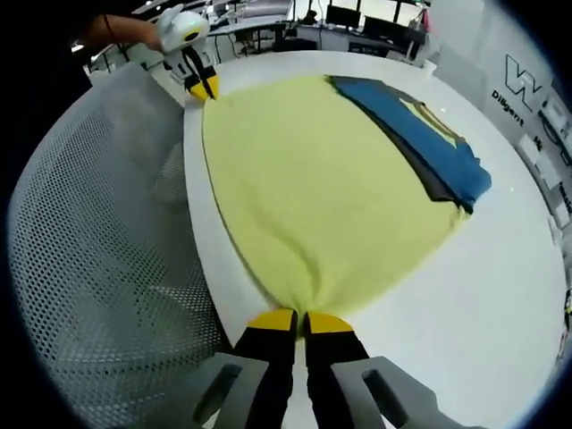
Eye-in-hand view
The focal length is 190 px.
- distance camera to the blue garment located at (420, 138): 22.2 cm
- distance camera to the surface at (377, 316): 12.4 cm
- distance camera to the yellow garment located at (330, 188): 17.5 cm
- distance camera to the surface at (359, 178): 18.2 cm
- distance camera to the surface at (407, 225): 16.0 cm
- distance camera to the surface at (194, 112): 24.9 cm
